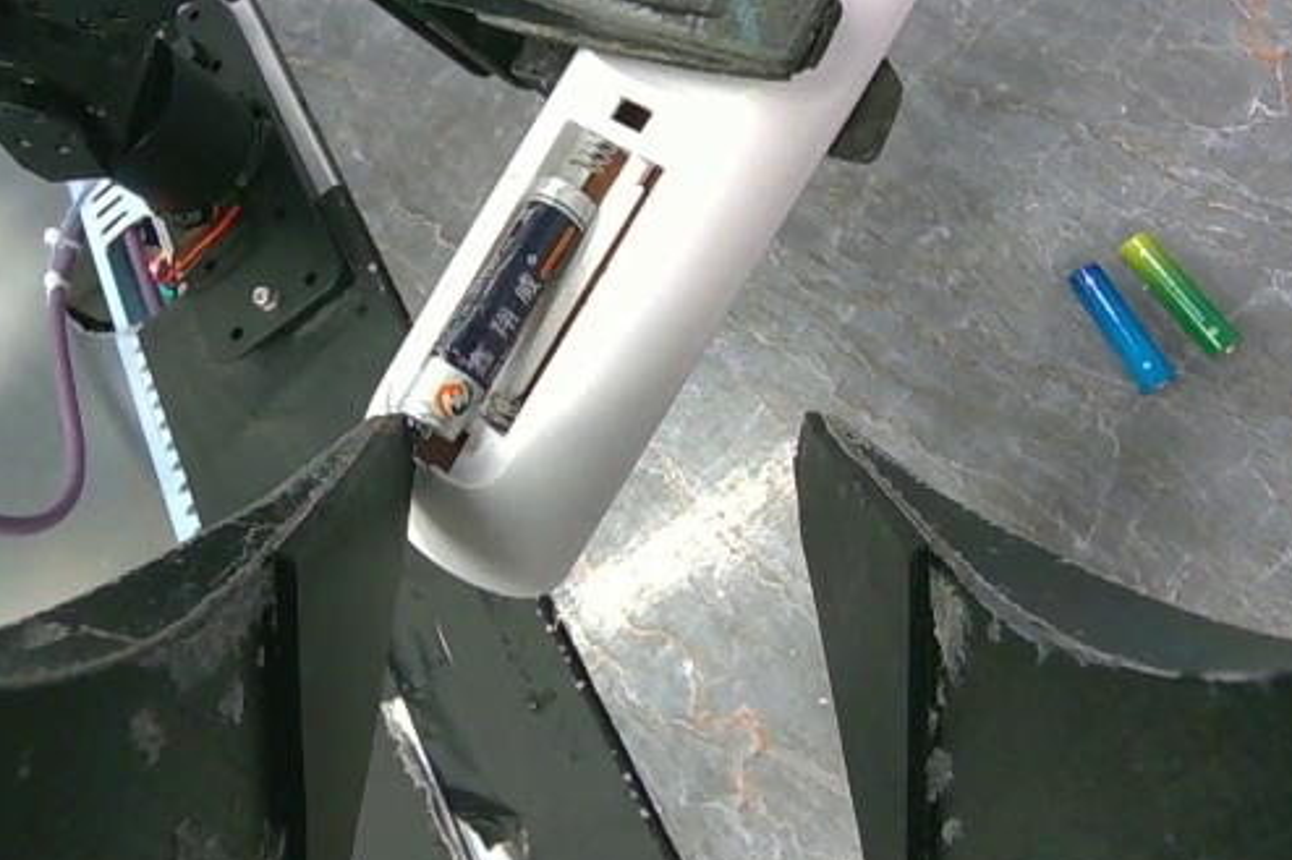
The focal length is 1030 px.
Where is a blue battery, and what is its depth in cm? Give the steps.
Pixel: (1146, 362)
Edge pixels: (1080, 268), (1160, 384)
Apparent size = sqrt((1160 - 1080)^2 + (384 - 268)^2) = 141 px
Actual size: about 4.2 cm
Distance from the camera = focal length * actual size / apparent size = 1030 * 4.2 / 141 = 30.7 cm
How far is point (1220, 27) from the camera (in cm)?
33.4
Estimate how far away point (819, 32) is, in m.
0.13
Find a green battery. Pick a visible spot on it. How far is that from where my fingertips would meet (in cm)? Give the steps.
Where the fingertips would meet: at (599, 438), depth: about 14.9 cm
Green battery: at (1146, 257), depth: about 31.0 cm
Forward = object depth - fingertip depth = 31.0 - 14.9 = 16.1 cm
Right of the fingertips: about 16.4 cm
Down from the fingertips: about -3.5 cm
Distance = sqrt(forward^2 + right^2 + down^2) = sqrt(16.1^2 + 16.4^2 + (-3.5)^2) = 23.2 cm
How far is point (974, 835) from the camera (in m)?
0.08
